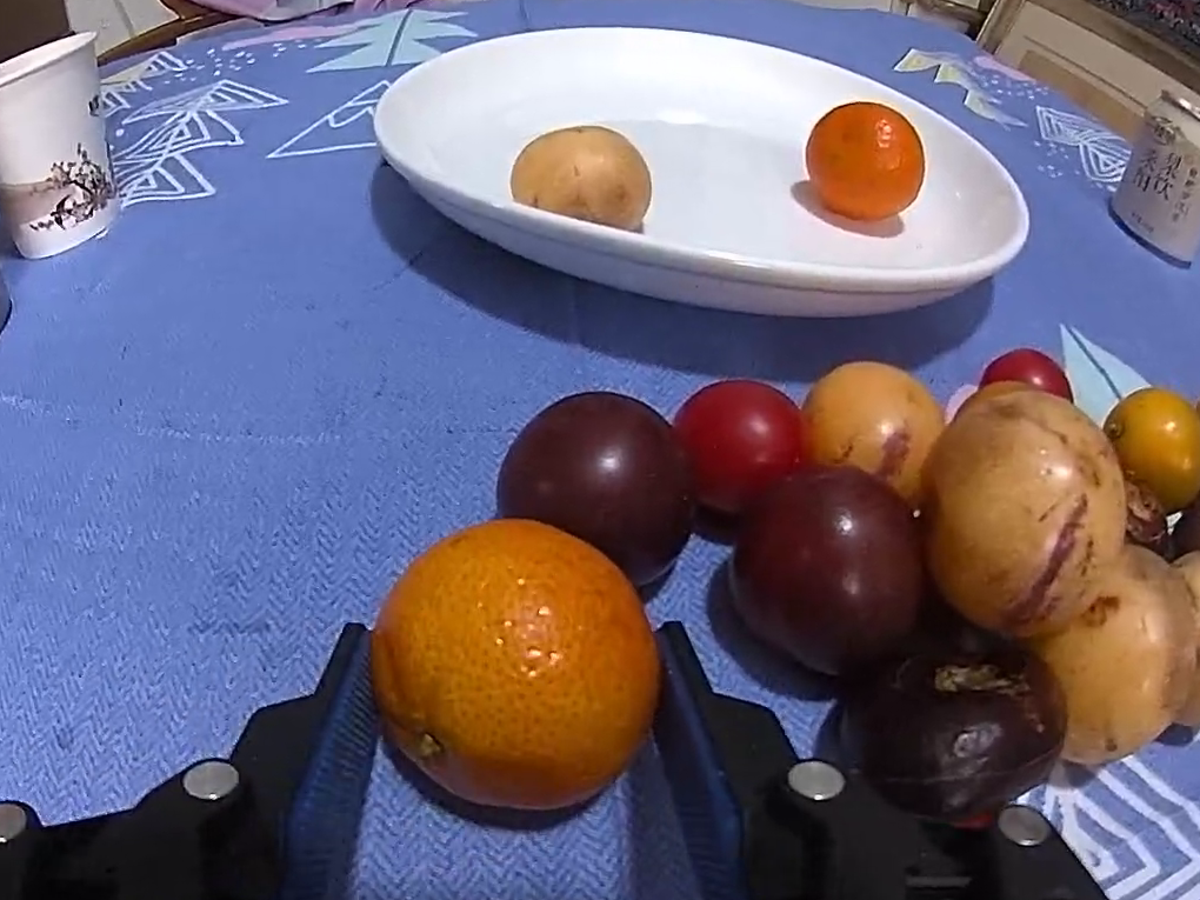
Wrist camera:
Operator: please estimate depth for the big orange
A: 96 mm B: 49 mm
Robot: A
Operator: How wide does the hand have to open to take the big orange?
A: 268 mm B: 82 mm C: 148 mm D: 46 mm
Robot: D
